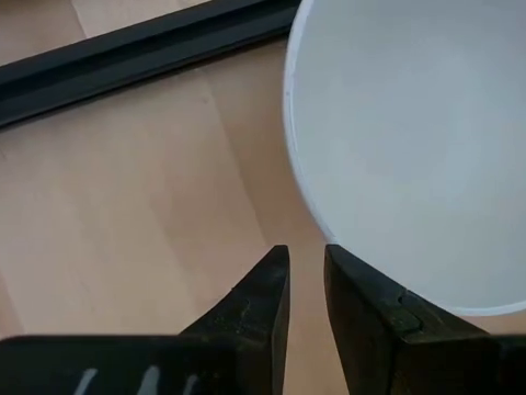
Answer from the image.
Measured from the fingertips in the gripper frame, the white bowl @ (457,144) lies 8.4 cm right, 2.1 cm up and 8.4 cm forward.
